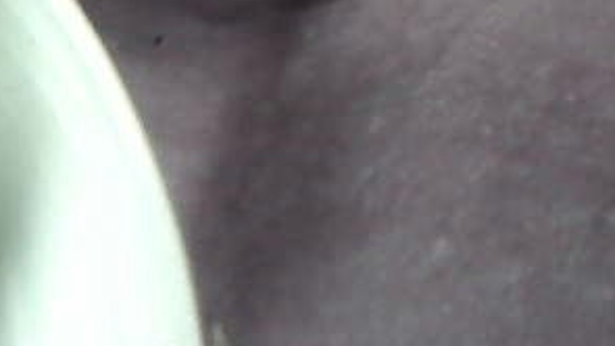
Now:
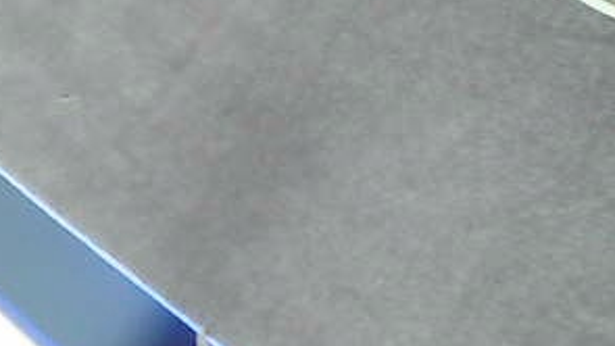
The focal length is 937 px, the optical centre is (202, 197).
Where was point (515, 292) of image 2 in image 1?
out of view
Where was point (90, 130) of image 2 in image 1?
out of view
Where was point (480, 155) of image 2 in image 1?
out of view
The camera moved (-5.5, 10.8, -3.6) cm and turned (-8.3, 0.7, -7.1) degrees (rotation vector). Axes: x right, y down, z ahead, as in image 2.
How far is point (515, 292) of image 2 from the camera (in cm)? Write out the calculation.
Same point in image 1: out of view, so can't triangulate
Depth ≈ 31.1 cm
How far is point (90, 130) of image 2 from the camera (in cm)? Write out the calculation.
Same point in image 1: out of view, so can't triangulate
Depth ≈ 39.5 cm
